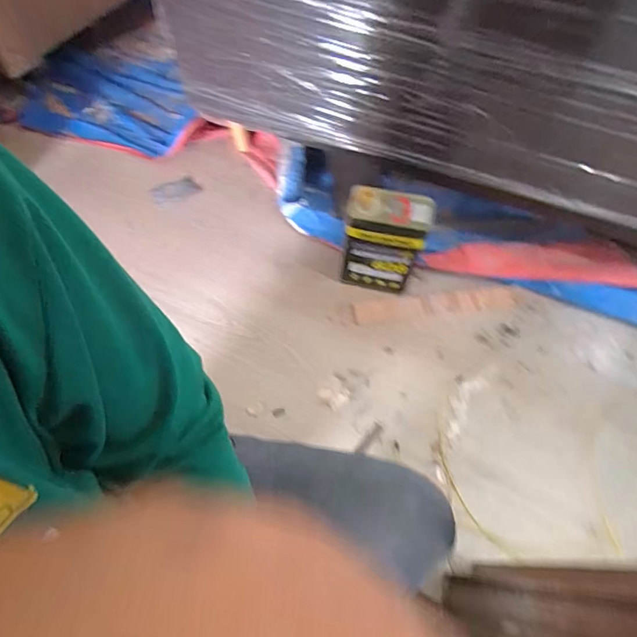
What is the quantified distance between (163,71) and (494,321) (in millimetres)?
1362

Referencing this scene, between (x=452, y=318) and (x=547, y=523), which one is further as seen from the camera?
(x=452, y=318)

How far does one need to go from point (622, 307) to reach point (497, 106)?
57.2 centimetres

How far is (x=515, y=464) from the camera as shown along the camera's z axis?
0.949 meters

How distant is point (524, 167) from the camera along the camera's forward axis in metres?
0.950

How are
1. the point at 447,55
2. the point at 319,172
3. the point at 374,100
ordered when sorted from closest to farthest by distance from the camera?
the point at 447,55 < the point at 374,100 < the point at 319,172

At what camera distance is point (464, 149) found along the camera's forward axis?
0.961 m

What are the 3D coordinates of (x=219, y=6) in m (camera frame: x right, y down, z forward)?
(-0.205, -0.650, 0.937)

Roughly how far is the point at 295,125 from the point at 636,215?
776mm

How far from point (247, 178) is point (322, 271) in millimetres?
378

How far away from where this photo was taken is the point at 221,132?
131.0 centimetres

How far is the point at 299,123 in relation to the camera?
41.79 inches

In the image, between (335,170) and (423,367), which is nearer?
(423,367)

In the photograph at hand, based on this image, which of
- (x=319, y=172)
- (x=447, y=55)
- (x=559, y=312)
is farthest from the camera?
(x=319, y=172)

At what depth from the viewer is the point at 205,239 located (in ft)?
4.030

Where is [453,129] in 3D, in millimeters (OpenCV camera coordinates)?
(281, -393, 938)

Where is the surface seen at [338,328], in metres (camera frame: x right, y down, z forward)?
(0.048, 0.024, 1.070)

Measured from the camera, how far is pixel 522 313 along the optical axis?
107.8 centimetres

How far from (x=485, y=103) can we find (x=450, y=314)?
18.07 inches

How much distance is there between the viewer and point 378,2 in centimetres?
79.1

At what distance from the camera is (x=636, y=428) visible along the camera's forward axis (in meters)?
0.958

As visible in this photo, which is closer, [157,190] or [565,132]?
[565,132]

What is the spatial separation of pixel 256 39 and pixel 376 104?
28.6 cm
